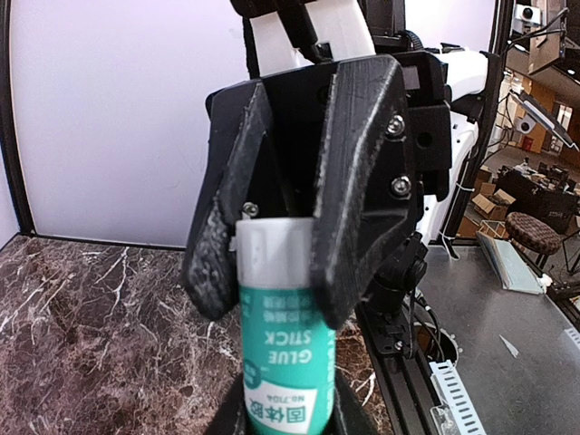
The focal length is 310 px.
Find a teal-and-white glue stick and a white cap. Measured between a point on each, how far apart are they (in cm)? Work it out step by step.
Teal-and-white glue stick: at (288, 342), depth ~ 6.1 cm
White cap: at (273, 245), depth ~ 6.0 cm
Difference in the image plane ~ 2.0 cm
Depth difference = 6.1 - 6.0 = 0.1 cm
Total distance = sqrt(difference in the image plane**2 + depth difference**2) = sqrt(2.0**2 + 0.1**2) = 2.0 cm
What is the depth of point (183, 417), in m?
0.287
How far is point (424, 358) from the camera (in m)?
0.388
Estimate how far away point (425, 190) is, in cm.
13.0
